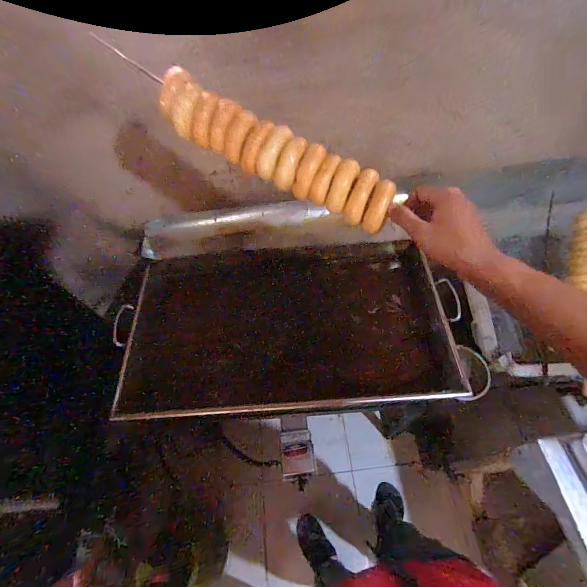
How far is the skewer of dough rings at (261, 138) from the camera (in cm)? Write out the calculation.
Edge pixels: (91, 34), (395, 196)
Physical size ≈ 46.0 cm
Size in the image = √((395 − 91)² + (196 − 34)²) = 344 px
Focal length ≈ 310 px
Distance = focal length × physical size / size in the image = 310 × 46.0 / 344 = 41.5 cm
